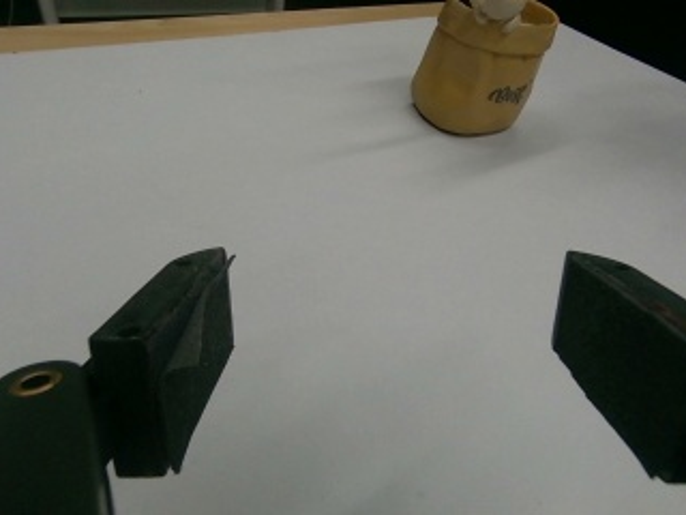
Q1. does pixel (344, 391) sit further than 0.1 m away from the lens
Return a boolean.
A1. true

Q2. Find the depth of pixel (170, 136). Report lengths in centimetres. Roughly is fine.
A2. 28 cm.

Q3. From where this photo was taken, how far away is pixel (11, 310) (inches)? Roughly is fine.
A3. Pixel (11, 310) sits about 7 in away.

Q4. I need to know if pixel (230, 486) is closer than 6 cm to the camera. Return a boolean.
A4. false

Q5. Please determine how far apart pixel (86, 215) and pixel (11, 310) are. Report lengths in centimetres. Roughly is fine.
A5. It comes to 6 cm.

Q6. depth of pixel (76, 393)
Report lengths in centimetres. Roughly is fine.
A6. Somewhere near 6 cm.

